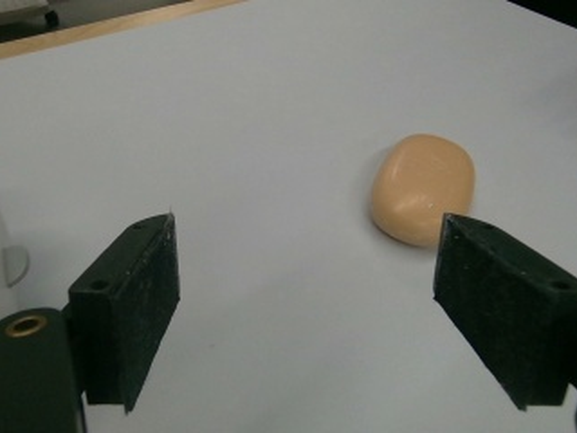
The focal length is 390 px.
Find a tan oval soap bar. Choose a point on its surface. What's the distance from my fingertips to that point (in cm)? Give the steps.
Where the fingertips would meet: pixel (298, 242), depth ≈ 11.4 cm
Tan oval soap bar: pixel (426, 175), depth ≈ 23.9 cm
Ahead = object depth - fingertip depth = 23.9 - 11.4 = 12.5 cm
Right of the fingertips ≈ 8.9 cm
Down from the fingertips ≈ -3.2 cm
Distance = sqrt(ahead^2 + right^2 + down^2) = sqrt(12.5^2 + 8.9^2 + (-3.2)^2) = 15.7 cm
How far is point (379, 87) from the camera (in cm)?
34.2
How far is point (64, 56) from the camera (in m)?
0.356
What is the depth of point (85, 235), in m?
0.230
